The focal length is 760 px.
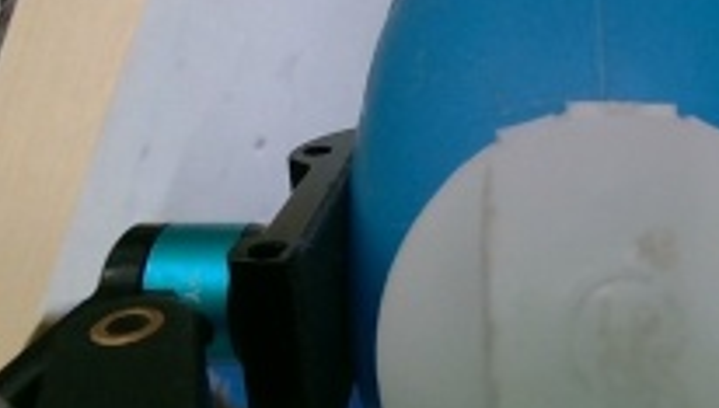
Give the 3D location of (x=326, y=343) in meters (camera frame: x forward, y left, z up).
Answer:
(0.087, 0.003, -0.015)

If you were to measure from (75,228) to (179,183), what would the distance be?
7.2 cm

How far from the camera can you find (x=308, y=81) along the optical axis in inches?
16.59

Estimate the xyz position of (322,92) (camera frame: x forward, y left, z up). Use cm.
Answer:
(41.9, 1.8, 6.1)

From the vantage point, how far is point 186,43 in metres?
0.444

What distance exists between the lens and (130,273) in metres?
0.088

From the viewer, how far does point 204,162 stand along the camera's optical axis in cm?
44.5

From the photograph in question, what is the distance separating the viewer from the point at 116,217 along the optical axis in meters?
0.464

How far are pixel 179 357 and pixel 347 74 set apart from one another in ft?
1.158

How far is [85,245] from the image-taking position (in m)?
0.473

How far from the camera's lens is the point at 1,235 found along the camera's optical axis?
507mm

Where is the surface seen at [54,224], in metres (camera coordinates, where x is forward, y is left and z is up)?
(0.493, 0.176, -0.011)

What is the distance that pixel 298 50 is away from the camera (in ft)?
1.385

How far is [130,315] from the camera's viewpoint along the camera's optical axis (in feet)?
0.258

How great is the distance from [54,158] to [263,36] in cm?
15.6
